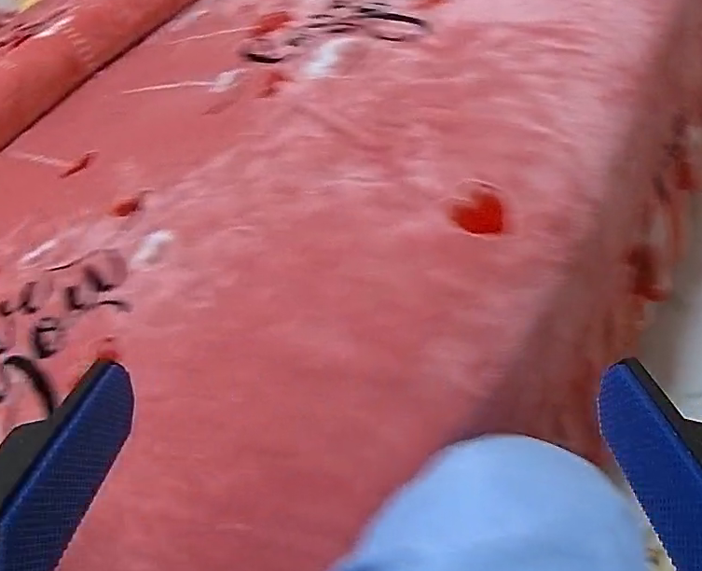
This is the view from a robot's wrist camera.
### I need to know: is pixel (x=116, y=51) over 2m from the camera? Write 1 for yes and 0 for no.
0

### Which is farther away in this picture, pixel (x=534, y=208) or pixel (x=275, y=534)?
Pixel (x=534, y=208), I'd say.

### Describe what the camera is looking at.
A large, soft fabric cover with hearts and dark cursive writing fills most of the view, and it drops down over an edge on the right. A roll or fold of similar fabric lies at the upper left, and a smooth, rounded light blue object pokes up at the bottom. Two gripper fingers reach in from the lower left and lower right.

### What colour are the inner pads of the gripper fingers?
Dark blue

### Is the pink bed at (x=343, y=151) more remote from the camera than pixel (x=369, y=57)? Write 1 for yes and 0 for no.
0

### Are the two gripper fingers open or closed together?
Open

